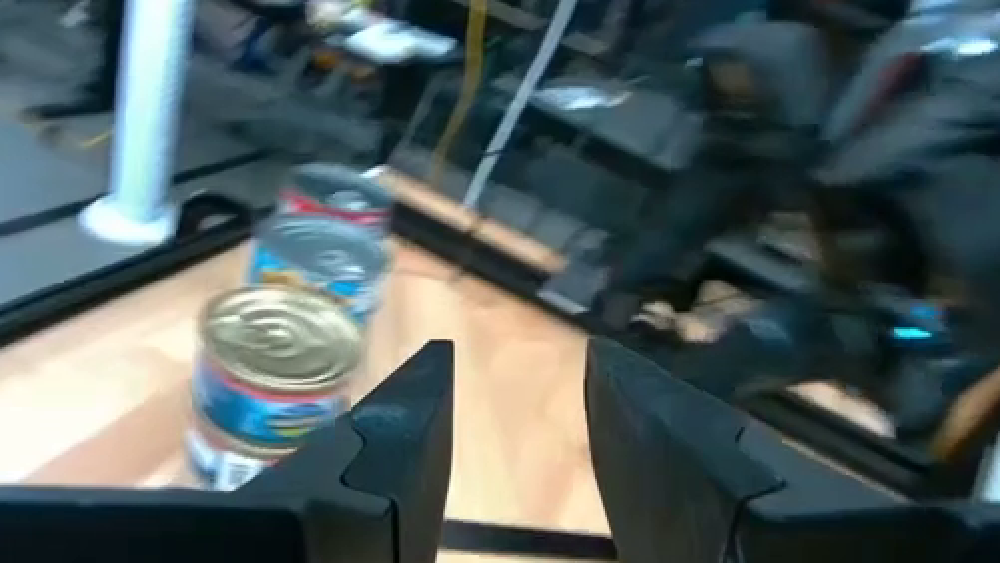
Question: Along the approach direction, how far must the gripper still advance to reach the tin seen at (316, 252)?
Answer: About 28.5cm.

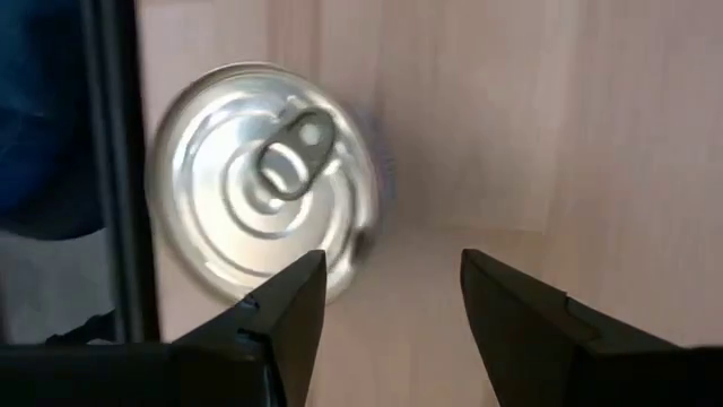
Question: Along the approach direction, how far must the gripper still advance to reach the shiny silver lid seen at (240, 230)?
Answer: About 1.4cm.

